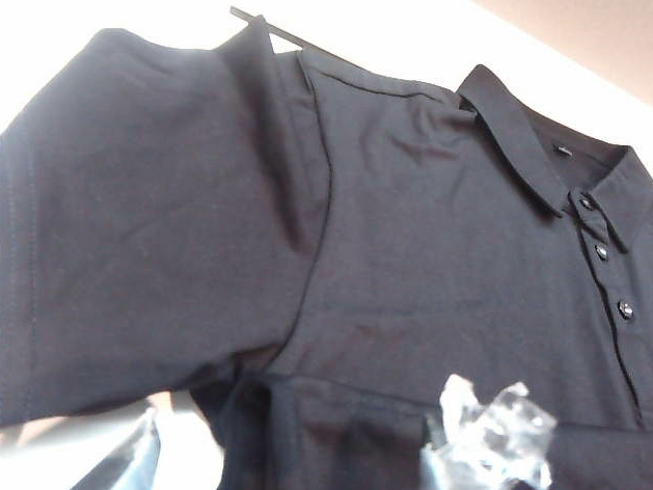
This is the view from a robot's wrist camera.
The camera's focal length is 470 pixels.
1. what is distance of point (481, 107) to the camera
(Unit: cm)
33.1 centimetres
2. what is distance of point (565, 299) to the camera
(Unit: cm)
28.2 centimetres
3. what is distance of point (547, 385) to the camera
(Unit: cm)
23.7 centimetres
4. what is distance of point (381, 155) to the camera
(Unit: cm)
27.3 centimetres
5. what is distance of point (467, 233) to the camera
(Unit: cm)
27.1 centimetres
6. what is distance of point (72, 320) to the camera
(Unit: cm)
15.7 centimetres
